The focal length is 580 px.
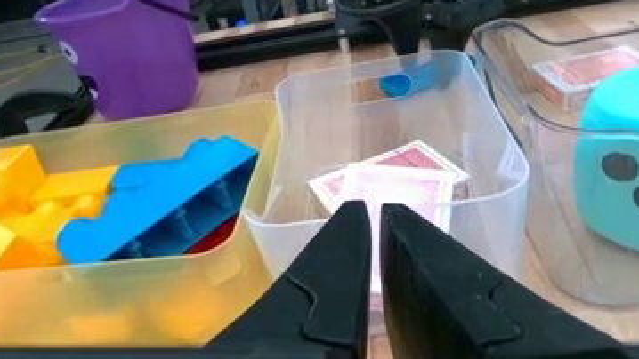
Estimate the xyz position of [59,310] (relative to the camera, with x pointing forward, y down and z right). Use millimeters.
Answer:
(320, 71, -141)

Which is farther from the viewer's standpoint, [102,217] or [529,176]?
[102,217]

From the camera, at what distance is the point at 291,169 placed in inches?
15.77

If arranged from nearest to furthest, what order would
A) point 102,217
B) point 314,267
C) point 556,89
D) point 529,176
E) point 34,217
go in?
point 314,267, point 529,176, point 102,217, point 34,217, point 556,89

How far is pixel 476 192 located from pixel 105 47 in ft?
1.313

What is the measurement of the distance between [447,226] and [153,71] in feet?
1.418

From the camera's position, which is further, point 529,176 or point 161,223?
point 161,223

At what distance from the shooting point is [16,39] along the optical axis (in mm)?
4567

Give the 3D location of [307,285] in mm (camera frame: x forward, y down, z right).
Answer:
(73, 13, -2)

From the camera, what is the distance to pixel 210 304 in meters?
0.311

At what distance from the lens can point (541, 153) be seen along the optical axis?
0.260 m

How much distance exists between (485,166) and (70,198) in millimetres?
306

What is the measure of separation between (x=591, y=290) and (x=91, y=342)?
0.887ft

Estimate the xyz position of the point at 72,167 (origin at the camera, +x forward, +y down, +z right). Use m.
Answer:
(0.479, -0.010, -0.205)

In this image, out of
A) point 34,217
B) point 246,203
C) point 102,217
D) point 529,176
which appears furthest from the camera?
point 34,217

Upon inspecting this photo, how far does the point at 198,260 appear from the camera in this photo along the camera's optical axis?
0.966ft

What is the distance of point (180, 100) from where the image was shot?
25.22 inches

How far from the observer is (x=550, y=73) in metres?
0.493

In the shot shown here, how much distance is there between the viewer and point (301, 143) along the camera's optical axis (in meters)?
0.443

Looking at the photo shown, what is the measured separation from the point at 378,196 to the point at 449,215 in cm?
8.7

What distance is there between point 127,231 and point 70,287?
4.2 centimetres

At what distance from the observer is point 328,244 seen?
3.40 inches

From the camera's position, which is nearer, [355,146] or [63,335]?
[63,335]
